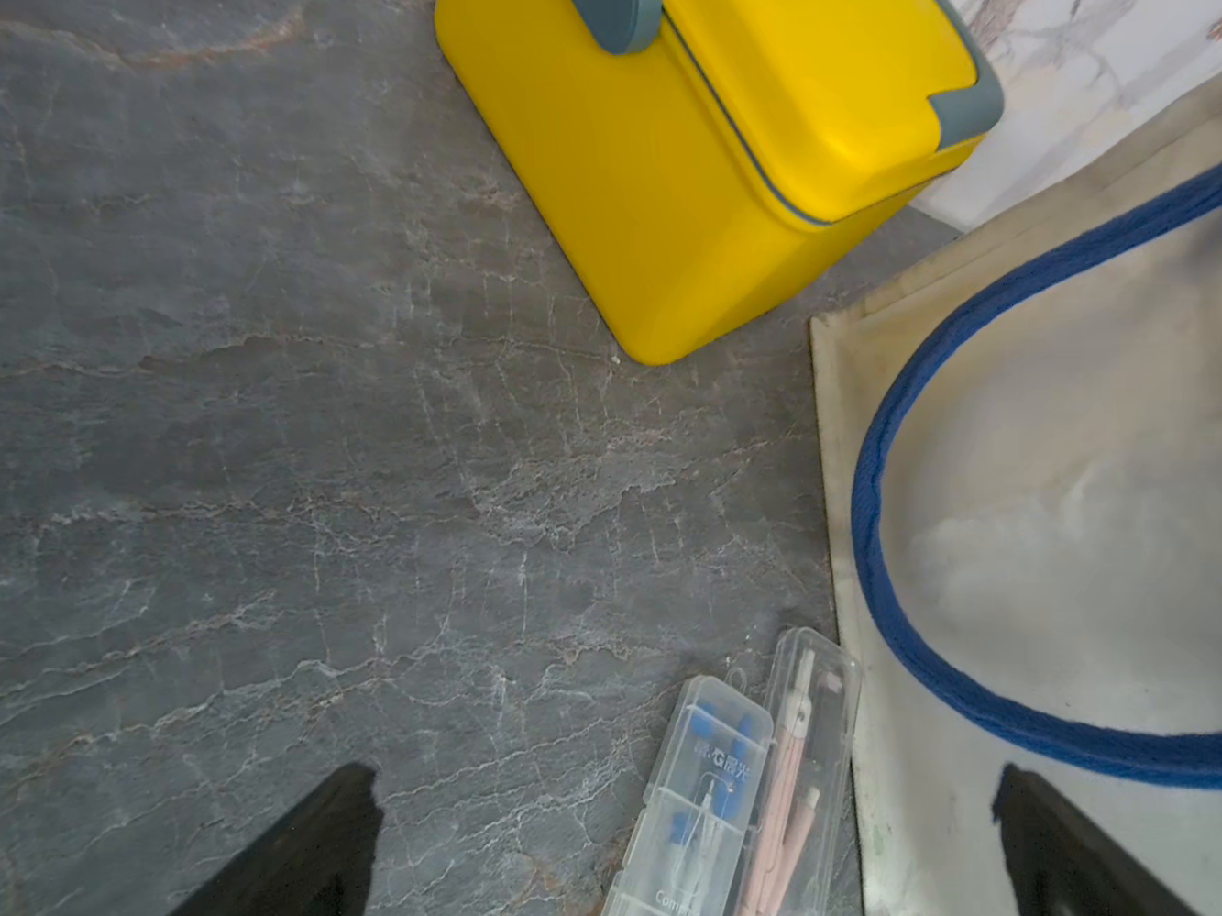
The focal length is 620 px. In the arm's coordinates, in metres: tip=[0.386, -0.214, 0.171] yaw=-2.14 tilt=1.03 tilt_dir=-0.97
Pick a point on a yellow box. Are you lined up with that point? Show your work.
Yellow box: at (723, 72)
Going straight down, the gripper lands at: (443, 775)
Offset right in the image ≈ 0.024 m
Offset up in the image ≈ 0.192 m
Image right, in the arm's axes = (cos(yaw), sin(yaw)) = (cos(-2.14), sin(-2.14)) = (-0.539, -0.842)
Image up, in the arm's axes = (-sin(yaw), cos(yaw)) = (0.842, -0.539)
Move = offset right * image right + offset up * image up = 0.024 * (-0.539, -0.842) + 0.192 * (0.842, -0.539) = (0.149, -0.124) m
New position = tip + move = (0.386, -0.214) + (0.149, -0.124) = (0.535, -0.338) m
Distance to move = sqrt(0.149^2 + (-0.124)^2) = 0.194 m
Lined up (within 0.02 m)? 0.194 >= 0.02, so no
